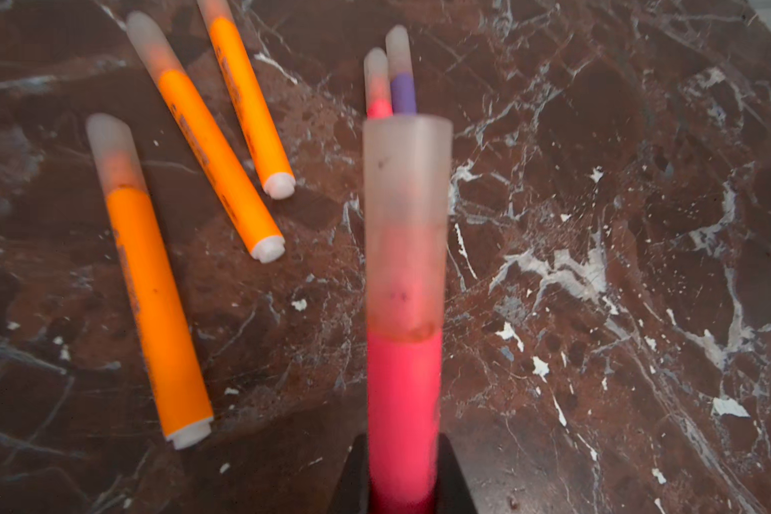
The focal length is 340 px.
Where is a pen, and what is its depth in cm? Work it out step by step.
Pixel: (217, 158)
Opposite edges: (134, 12), (274, 259)
Size in the image = sqrt((274 - 134)^2 + (259 - 12)^2) = 284 px
Real size ≈ 13.8 cm
Depth = focal length * real size / size in the image = 340 * 13.8 / 284 = 16.5 cm
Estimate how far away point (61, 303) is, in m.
0.13
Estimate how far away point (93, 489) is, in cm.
11.7
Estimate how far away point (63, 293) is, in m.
0.13
